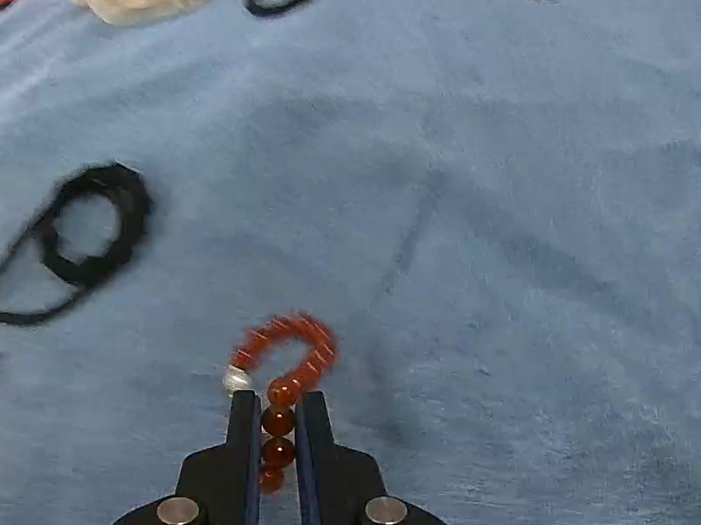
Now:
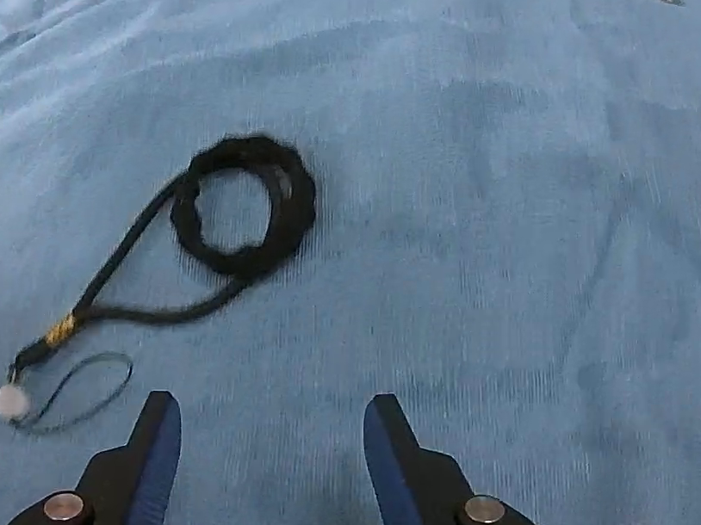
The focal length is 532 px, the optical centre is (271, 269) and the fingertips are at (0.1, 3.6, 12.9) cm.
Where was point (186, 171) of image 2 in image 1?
[54, 198]
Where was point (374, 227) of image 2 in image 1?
[195, 236]
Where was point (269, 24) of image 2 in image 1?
[143, 63]
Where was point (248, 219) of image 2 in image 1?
[97, 234]
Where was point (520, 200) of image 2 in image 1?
[326, 202]
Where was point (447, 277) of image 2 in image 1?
[256, 276]
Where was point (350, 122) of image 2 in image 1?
[190, 145]
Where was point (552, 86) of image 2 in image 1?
[380, 95]
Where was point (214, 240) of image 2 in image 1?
[68, 253]
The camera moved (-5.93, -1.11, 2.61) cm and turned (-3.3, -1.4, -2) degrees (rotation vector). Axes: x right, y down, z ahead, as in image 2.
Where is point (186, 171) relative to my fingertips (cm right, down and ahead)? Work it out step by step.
Same point in image 1: (54, 198)
Lens distortion: too large to triangulate
Depth ~ 20.6 cm
Right of the camera = (x - centre x) * depth / focal length = (186 - 271) * 20.6 / 532 = -3.3 cm
Down from the camera = (y - centre y) * depth / focal length = (171 - 269) * 20.6 / 532 = -3.8 cm
Offset = (right, down, depth) - fingertips = (-3.3, -3.8, 20.6) - (0.1, 3.6, 12.9) = (-3.4, -7.4, 7.7) cm
If I closed now, would that point be between the fingertips? no
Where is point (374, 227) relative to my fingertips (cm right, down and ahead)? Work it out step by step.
Same point in image 1: (195, 236)
Lens distortion: small
With the camera's turn undone = (195, 236) rotated by (3.3, 1.4, 2) degrees = (210, 203)
Parallax in x = 210 - 374 = -164 px
Pixels from centre = 210 - 271 = -61 px
Depth = (focal length * move right - pixels from centre * move ahead) / parallax = (532 * (-5.93) - (-61) * 2.61) / (-164) = (-3154.76 - (-159.21)) / (-164) = -2995.55 / (-164) = 18.3 cm
Right of the camera = (x - centre x) * depth / focal length = (374 - 271) * 18.3 / 532 = 3.5 cm
Down from the camera = (y - centre y) * depth / focal length = (227 - 269) * 18.3 / 532 = -1.4 cm
Offset = (right, down, depth) - fingertips = (3.5, -1.4, 18.3) - (0.1, 3.6, 12.9) = (3.4, -5.0, 5.4) cm
If I closed now, would that point be between the fingertips? no
